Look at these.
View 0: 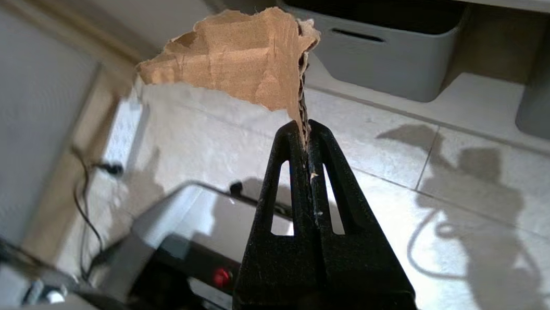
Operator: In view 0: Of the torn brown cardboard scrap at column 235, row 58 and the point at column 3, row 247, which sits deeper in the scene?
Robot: point at column 3, row 247
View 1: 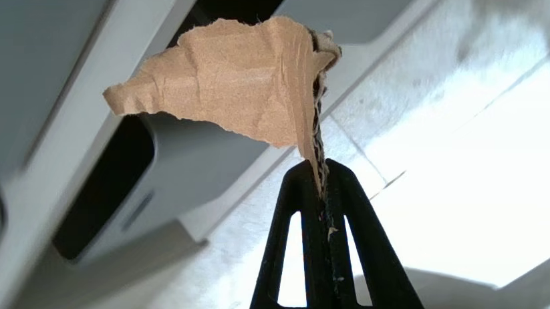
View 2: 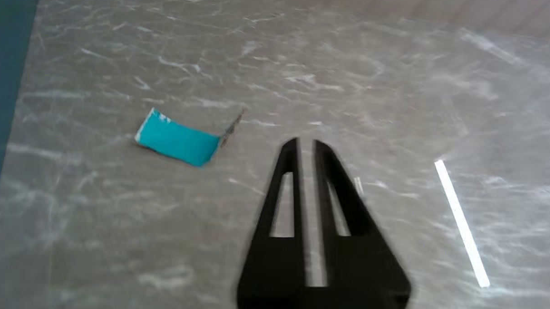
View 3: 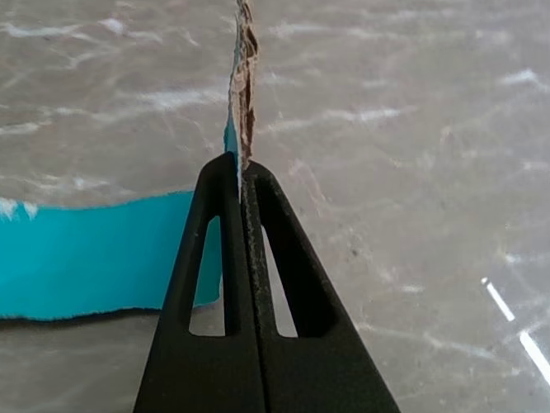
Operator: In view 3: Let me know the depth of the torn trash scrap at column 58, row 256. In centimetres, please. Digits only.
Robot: 14
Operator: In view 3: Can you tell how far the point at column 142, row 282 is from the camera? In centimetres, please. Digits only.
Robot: 14
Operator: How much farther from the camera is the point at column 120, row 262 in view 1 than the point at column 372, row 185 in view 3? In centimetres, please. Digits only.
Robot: 53
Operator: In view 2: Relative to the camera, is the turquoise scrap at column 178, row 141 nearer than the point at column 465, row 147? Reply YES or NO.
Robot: YES
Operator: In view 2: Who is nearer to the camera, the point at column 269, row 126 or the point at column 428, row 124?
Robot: point at column 269, row 126
